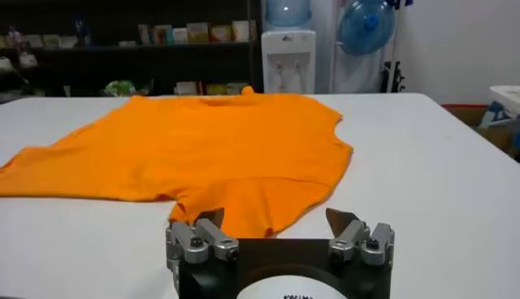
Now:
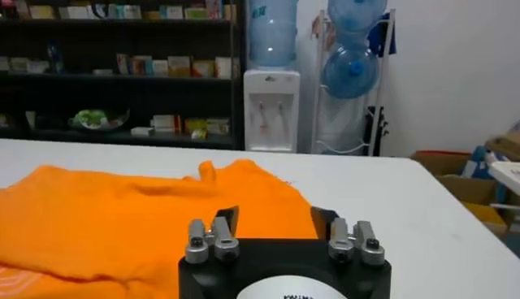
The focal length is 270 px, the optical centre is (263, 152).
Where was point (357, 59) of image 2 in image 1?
[373, 13]
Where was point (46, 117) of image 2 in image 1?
[80, 90]
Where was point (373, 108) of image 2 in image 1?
[389, 63]
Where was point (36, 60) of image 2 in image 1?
[66, 36]
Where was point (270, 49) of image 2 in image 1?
[285, 8]
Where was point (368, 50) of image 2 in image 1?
[384, 3]
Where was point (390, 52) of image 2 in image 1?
[406, 3]
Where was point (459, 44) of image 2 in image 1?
out of view
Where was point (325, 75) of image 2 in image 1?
[341, 32]
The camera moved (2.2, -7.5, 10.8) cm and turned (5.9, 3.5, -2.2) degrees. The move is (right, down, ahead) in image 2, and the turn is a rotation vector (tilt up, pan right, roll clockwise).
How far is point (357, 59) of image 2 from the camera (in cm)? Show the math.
In image 1: (373, 13)
Lens distortion: small
Corrected for the turn = (373, 13) rotated by (-5.9, -3.5, 2.2) degrees = (354, 53)
Parallax in y = 53 - 59 = -6 px, too small to triangulate
Depth by eye ≈ 127.4 cm
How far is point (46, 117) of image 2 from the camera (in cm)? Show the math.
In image 1: (80, 90)
Lens distortion: small
Corrected for the turn = (80, 90) rotated by (-5.9, -3.5, 2.2) degrees = (61, 109)
Parallax in x = 61 - 46 = 15 px
Pixels from centre = 61 - 263 = -202 px
Depth = (focal length · move right - pixels from centre · move ahead) / parallax = (270 · 2.2 - (-202) · 10.8) / 15 = (594 - (-2181.6)) / 15 = 2775.6 / 15 = 185.0 cm
